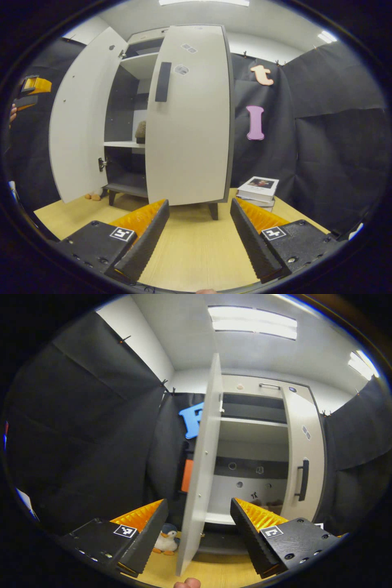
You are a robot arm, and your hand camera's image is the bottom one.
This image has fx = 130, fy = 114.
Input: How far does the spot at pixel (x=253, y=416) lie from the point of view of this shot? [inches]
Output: 25.1 inches.
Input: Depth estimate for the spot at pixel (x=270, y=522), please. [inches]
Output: 3.0 inches.
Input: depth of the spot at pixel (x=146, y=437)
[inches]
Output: 39.8 inches.
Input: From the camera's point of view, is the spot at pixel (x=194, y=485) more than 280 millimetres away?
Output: No.
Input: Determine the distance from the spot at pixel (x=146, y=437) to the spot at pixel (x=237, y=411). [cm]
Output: 73.0 centimetres.
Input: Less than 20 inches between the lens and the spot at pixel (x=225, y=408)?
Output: No.
